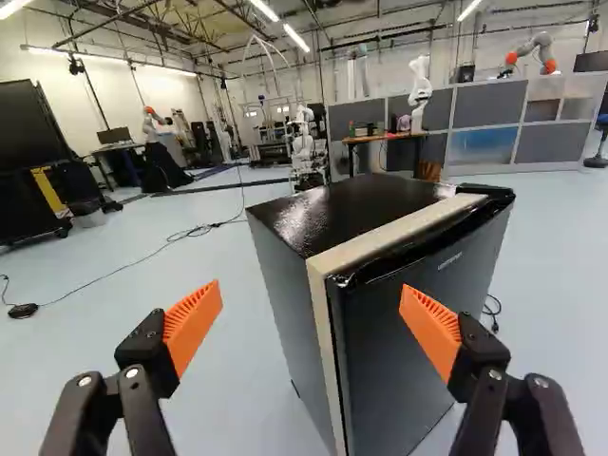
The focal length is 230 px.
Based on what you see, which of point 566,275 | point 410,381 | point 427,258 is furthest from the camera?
point 566,275

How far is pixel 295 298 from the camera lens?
1.528 ft

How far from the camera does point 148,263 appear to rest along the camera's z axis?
2.145 m

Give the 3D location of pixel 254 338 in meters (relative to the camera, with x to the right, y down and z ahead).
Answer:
(-0.313, 0.538, 1.209)

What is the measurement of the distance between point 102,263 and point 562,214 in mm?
4483

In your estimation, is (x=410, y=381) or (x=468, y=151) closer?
(x=410, y=381)

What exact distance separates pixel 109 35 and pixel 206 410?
7.528 meters

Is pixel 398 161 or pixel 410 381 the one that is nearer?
pixel 410 381

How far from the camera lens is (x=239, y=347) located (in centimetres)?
117.0

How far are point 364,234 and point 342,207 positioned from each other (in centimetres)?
14.7

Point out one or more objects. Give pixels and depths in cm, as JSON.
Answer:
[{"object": "door", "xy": [399, 332], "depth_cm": 40.2}]

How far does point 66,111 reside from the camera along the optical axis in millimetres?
4379

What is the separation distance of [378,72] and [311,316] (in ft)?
26.706

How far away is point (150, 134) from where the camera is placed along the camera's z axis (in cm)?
520.4

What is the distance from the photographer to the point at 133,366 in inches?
3.98

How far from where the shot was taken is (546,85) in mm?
2742

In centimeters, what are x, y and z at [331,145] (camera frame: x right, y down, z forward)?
(28.2, -142.1, 349.9)

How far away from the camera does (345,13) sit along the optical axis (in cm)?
607.4
